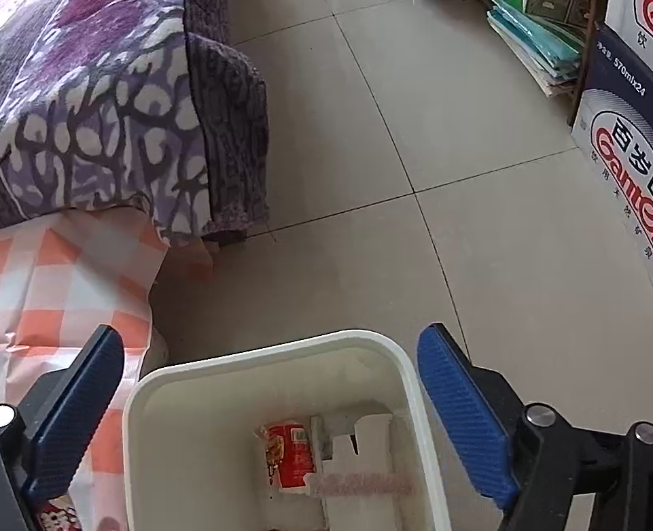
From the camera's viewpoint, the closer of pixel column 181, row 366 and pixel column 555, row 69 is pixel column 181, row 366.
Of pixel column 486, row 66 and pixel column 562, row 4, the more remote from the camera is pixel column 486, row 66.
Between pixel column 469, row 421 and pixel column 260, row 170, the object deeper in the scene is pixel column 260, row 170.
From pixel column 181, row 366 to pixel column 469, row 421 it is 10.3 inches.
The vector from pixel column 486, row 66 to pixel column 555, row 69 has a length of 8.4 inches.
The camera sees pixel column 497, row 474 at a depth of 2.8 inches.
